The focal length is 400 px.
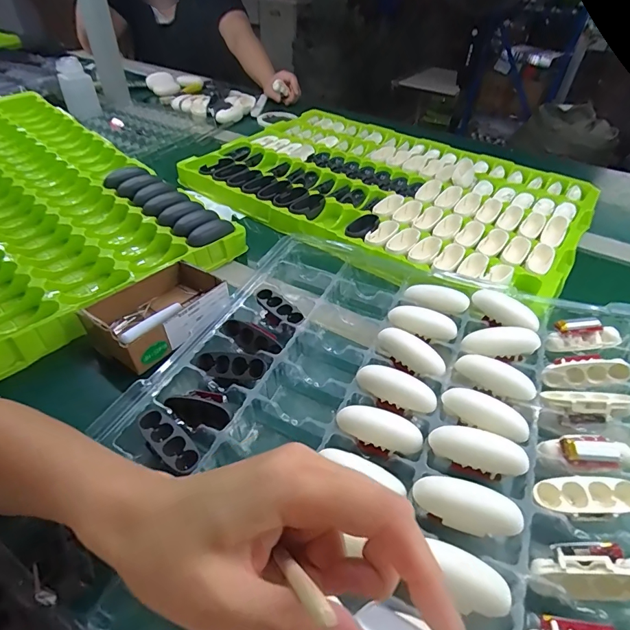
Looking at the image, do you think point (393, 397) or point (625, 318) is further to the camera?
point (625, 318)

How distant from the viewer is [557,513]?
0.863ft

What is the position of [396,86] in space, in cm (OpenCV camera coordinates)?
(47.6, -133.9, 236.9)

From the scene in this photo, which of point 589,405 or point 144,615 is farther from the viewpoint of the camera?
point 589,405

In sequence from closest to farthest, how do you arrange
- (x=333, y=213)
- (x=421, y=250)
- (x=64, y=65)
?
(x=421, y=250), (x=333, y=213), (x=64, y=65)

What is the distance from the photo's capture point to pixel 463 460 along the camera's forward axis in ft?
0.971

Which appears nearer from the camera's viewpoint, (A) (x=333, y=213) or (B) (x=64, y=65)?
(A) (x=333, y=213)

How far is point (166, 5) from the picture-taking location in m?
1.202

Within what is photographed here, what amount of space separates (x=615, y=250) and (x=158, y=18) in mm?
1393

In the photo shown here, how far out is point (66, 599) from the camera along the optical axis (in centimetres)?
22.9

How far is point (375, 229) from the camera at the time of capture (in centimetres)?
55.5

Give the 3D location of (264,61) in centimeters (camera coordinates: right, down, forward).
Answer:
(-16.2, -81.5, 130.1)

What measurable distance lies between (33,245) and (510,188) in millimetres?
689

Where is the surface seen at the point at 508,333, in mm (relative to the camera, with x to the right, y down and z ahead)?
(179, 17, 374)

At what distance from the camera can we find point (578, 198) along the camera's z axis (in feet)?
2.146

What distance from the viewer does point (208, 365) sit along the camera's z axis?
1.186ft

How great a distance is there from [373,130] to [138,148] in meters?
0.457

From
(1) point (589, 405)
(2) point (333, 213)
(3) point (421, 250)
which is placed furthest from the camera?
(2) point (333, 213)

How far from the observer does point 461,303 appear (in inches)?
16.22

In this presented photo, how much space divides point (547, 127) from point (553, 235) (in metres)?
1.652

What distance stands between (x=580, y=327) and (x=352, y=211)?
1.077 feet

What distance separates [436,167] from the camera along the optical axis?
0.700 m

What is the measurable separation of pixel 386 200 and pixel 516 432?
405 mm
